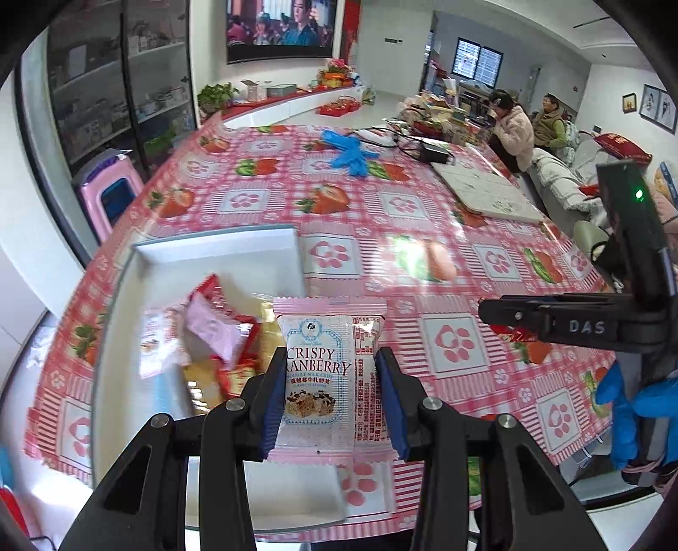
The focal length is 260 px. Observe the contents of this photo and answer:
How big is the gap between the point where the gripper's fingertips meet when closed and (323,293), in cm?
14.6

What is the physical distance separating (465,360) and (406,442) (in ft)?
0.681

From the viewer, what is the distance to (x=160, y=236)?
1.002 feet

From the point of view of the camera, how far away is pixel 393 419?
80 millimetres

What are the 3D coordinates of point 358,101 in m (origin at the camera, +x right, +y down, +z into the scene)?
(0.339, -2.528, 2.828)

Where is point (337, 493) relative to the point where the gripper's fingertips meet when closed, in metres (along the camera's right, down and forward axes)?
(0.004, 0.122, 0.025)

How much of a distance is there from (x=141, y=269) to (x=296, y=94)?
2639 mm

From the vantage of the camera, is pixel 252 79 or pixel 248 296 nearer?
pixel 248 296

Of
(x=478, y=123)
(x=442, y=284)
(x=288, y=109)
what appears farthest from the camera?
(x=288, y=109)

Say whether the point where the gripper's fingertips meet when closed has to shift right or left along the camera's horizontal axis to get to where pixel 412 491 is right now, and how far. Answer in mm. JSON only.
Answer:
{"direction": "right", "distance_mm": 65}

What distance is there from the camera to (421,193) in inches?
16.72

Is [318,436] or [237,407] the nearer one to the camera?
[237,407]

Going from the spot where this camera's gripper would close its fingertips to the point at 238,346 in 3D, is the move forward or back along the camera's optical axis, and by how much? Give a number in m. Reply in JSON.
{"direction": "forward", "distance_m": 0.053}

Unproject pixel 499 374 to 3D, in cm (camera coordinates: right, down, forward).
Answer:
(17.8, 9.0, 22.6)

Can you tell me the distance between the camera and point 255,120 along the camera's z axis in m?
1.765

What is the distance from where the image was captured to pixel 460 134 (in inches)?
43.10

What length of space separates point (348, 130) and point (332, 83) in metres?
2.813

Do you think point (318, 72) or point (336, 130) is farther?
point (318, 72)

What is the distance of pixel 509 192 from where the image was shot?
1.582 ft

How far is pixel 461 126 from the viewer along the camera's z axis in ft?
3.439

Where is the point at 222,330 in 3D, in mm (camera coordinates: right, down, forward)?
(-87, 32, 189)

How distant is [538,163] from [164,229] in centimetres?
258.2

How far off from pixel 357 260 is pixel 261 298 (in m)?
0.120

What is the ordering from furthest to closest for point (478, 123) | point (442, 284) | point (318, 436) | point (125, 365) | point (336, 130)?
point (478, 123), point (336, 130), point (442, 284), point (125, 365), point (318, 436)

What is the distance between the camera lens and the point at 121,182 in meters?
0.802

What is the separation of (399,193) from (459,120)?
107.1 centimetres

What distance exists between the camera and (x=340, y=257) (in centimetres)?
30.8
